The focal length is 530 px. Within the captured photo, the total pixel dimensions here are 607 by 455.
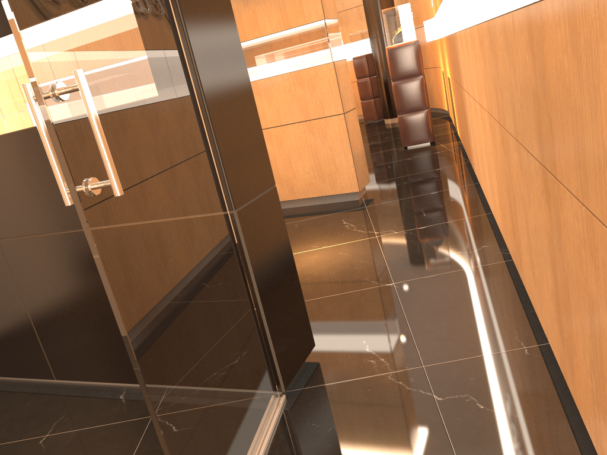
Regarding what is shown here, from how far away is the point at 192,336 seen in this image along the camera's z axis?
1.74 m

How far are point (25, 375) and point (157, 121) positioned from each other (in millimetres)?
2244

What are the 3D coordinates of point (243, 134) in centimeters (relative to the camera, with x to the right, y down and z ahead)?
(-26, -40, 229)

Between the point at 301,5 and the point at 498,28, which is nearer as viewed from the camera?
the point at 498,28

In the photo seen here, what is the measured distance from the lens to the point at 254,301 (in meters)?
2.30

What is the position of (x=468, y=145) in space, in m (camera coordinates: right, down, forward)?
(1.74, -0.87, 5.56)

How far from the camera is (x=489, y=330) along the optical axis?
262cm

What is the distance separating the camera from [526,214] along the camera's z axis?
7.53 feet

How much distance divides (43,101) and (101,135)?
0.48 ft

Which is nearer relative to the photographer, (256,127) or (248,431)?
(248,431)

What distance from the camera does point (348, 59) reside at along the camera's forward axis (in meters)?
13.0

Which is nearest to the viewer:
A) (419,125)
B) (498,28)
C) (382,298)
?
(498,28)

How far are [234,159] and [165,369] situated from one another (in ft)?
3.17

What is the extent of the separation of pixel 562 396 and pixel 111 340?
7.01 feet

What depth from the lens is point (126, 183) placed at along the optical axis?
4.93 feet

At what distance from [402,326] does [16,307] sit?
2158mm

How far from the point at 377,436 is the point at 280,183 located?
4.08 metres

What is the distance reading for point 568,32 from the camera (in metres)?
1.23

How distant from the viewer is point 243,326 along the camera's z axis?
2.15 meters

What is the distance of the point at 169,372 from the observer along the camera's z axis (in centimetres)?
157

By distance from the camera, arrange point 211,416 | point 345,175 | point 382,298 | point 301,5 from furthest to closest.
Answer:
1. point 345,175
2. point 301,5
3. point 382,298
4. point 211,416

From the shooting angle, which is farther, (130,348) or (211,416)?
(211,416)

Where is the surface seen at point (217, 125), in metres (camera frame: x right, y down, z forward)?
(-0.35, -0.41, 2.11)
